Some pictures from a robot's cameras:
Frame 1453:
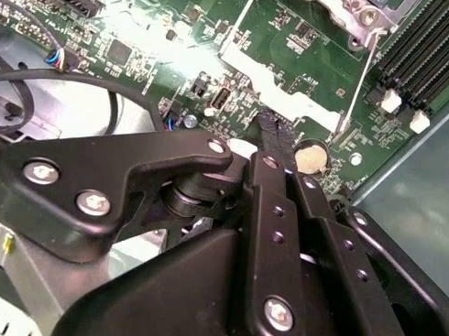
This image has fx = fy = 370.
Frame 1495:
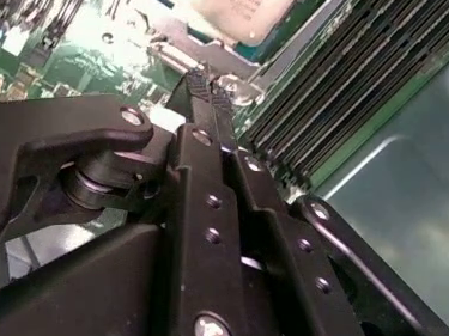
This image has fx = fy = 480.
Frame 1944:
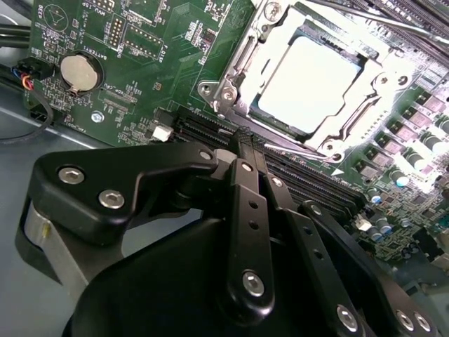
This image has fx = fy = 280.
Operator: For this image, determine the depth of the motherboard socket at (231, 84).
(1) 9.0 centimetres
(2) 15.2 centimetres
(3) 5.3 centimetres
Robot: 2
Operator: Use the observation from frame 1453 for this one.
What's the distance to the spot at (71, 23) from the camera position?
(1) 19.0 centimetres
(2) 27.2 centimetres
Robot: 1
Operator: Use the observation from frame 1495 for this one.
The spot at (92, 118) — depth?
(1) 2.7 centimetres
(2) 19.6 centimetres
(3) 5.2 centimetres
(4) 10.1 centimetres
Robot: 4
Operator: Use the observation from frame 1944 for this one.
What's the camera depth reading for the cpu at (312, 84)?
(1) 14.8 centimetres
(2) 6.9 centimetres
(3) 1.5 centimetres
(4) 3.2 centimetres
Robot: 1
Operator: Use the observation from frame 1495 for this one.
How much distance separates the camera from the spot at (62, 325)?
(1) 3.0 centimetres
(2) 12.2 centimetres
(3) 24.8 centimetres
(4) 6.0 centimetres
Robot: 4
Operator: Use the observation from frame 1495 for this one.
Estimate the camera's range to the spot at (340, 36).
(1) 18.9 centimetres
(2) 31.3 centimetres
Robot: 1
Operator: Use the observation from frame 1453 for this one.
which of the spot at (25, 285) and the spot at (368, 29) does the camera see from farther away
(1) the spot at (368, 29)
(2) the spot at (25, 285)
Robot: 1
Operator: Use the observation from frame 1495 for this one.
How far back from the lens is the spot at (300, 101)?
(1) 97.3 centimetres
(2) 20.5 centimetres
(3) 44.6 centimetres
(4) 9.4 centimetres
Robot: 2
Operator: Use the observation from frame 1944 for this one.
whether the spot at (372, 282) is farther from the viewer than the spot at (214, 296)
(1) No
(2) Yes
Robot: 2
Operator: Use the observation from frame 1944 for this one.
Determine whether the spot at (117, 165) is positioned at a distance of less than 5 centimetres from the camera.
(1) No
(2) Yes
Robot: 1
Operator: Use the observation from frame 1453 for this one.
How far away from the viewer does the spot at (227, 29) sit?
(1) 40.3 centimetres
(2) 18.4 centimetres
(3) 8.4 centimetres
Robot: 2
